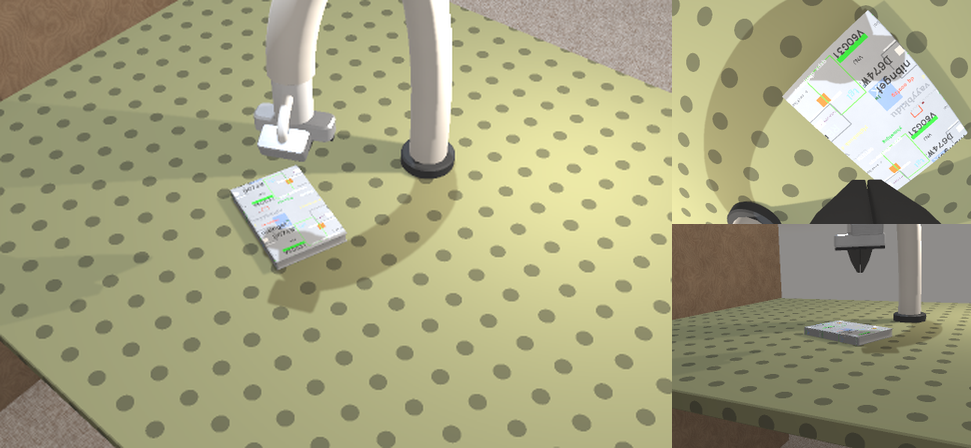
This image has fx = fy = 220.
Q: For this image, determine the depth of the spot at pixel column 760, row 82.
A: 0.232 m.
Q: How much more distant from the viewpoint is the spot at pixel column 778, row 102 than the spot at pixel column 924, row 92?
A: 0.040 m.
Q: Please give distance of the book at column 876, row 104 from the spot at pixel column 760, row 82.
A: 0.128 m.
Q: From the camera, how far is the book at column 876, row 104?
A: 0.207 m.
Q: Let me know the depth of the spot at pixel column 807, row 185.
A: 0.271 m.
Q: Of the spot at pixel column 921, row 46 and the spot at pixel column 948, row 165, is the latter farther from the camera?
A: Yes.
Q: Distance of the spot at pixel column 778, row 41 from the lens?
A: 0.215 m.
